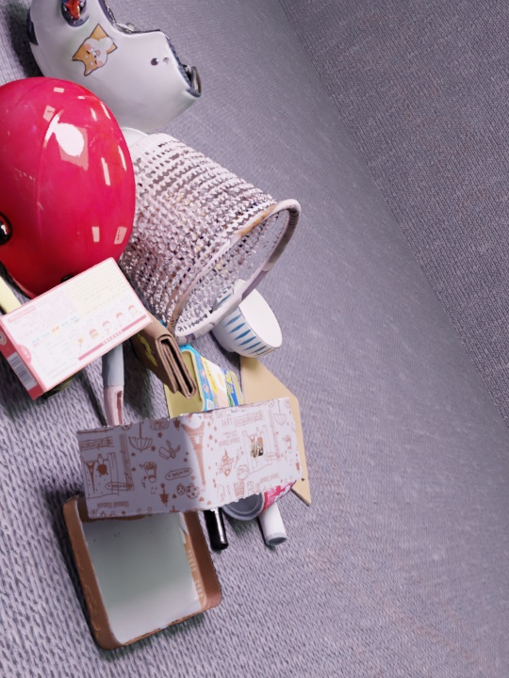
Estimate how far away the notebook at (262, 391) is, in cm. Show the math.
Opposite edges: (240, 367), (311, 498)
Actual size parallel to the image plane ≈ 21.3 cm
Size in the image = √((311 − 240)² + (498 − 367)²) = 149 px
Focal length ≈ 860 px
Distance = focal length × actual size / size in the image = 860 × 21.3 / 149 = 122.9 cm
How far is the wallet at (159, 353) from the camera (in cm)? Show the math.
Opposite edges: (140, 330), (196, 392)
Actual size parallel to the image plane ≈ 9.2 cm
Size in the image = √((196 − 140)² + (392 − 330)²) = 84 px
Distance = focal length × actual size / size in the image = 860 × 9.2 / 84 = 94.2 cm
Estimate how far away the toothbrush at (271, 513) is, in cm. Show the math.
Opposite edges: (244, 392), (276, 545)
Actual size parallel to the image plane ≈ 19.7 cm
Size in the image = √((276 − 244)² + (545 − 392)²) = 156 px
Distance = focal length × actual size / size in the image = 860 × 19.7 / 156 = 108.6 cm
